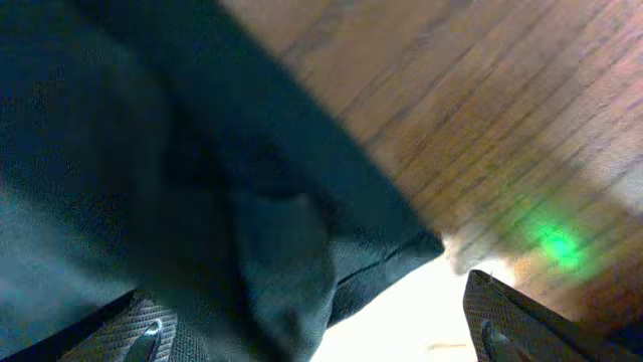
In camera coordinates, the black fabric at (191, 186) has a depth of 3.3 in.
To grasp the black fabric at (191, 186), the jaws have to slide left.
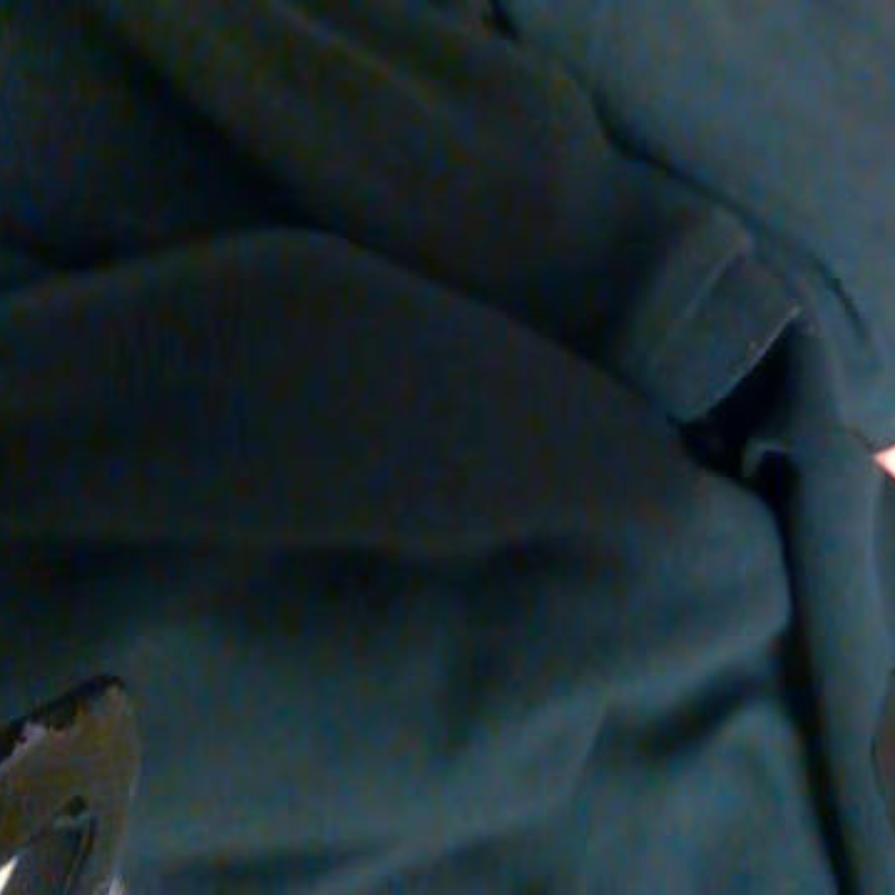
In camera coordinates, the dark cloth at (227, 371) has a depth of 5.8 in.
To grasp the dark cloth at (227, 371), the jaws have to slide left.
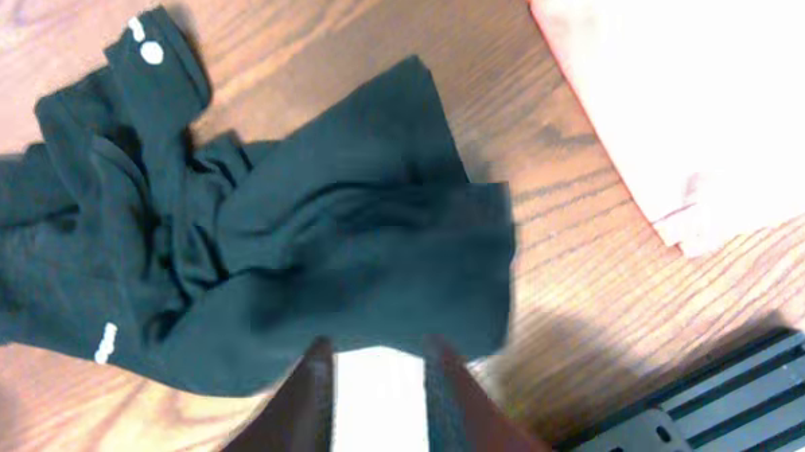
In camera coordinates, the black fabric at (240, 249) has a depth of 14.5 in.
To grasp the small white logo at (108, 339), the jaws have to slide left.
